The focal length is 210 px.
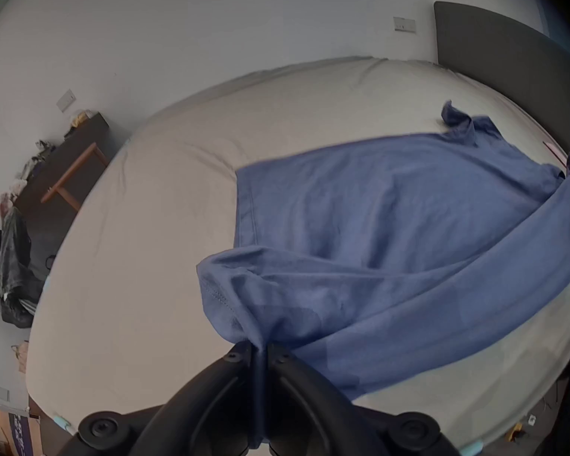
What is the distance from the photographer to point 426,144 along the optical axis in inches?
12.38

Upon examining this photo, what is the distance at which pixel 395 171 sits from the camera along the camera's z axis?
27.6 cm

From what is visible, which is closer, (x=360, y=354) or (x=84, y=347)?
(x=360, y=354)

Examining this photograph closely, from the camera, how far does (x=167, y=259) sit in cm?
28.2

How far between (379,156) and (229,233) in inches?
10.32

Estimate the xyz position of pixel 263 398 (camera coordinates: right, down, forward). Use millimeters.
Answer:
(-7, 74, 72)

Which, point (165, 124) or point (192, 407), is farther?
point (165, 124)

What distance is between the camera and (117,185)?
513 millimetres

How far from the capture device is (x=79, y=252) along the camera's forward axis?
363 millimetres

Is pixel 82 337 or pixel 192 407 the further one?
pixel 82 337

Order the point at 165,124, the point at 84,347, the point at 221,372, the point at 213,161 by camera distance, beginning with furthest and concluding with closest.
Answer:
the point at 165,124, the point at 213,161, the point at 84,347, the point at 221,372

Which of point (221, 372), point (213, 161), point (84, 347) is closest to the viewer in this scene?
point (221, 372)

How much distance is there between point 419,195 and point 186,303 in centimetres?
32.9

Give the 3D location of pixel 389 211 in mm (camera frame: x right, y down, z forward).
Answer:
(124, -21, 235)

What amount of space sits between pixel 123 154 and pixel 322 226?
3.080 feet

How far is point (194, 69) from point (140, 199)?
3.299 feet

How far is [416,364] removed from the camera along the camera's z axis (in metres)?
0.137

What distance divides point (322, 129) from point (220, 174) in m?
0.234

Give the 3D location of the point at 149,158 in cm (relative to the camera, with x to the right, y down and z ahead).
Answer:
(-42.1, -23.6, 56.0)

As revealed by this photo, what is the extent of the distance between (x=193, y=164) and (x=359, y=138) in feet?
1.181

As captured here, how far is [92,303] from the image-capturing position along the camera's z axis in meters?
0.259

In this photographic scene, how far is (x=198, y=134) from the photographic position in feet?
1.840

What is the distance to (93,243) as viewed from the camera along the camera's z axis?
0.364 meters
